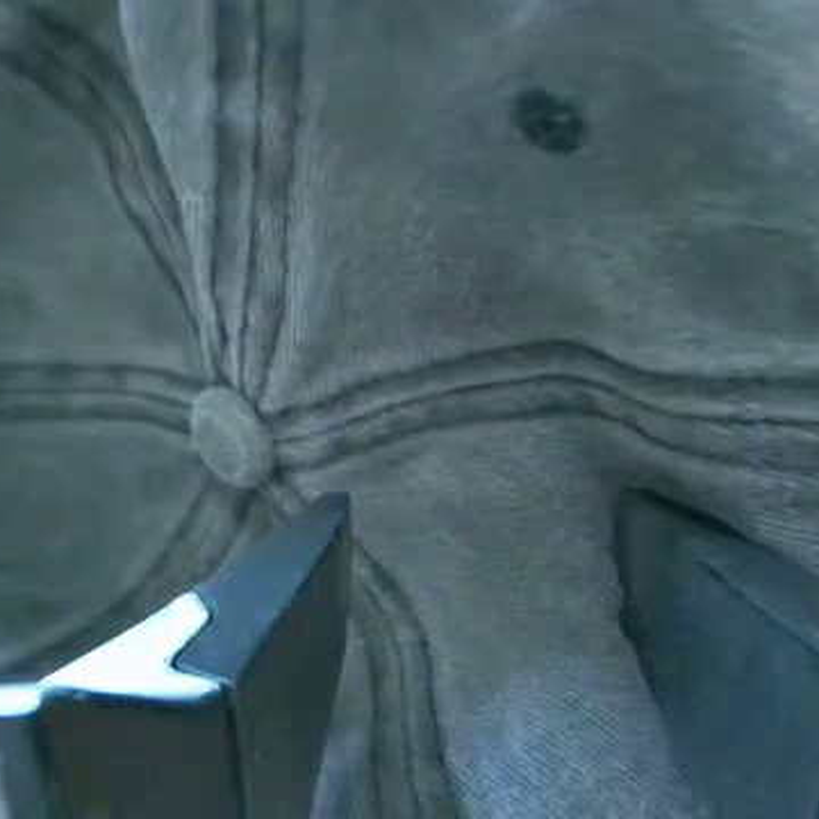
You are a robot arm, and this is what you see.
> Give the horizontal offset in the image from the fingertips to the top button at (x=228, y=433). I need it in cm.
4.3 to the left
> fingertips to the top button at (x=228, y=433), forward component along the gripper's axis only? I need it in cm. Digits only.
1.4
